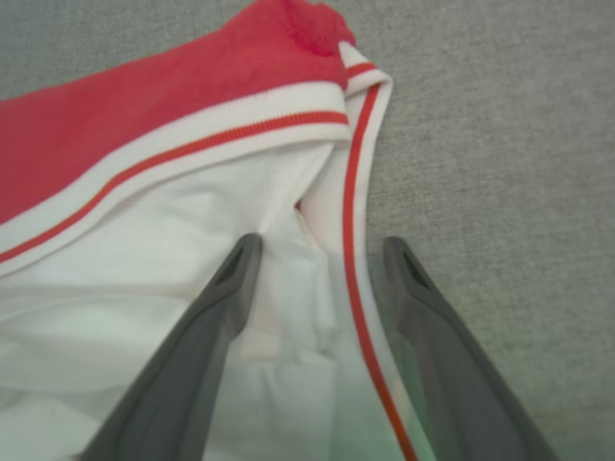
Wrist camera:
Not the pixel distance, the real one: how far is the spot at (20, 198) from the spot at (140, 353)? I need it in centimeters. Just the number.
7.4
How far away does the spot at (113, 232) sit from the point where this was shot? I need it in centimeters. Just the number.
10.9
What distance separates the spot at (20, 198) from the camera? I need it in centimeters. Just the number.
11.7
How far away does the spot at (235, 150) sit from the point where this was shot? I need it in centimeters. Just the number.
9.4
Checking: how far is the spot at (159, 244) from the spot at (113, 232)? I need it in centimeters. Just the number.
1.7
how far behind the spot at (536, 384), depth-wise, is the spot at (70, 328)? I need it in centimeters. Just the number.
2.3
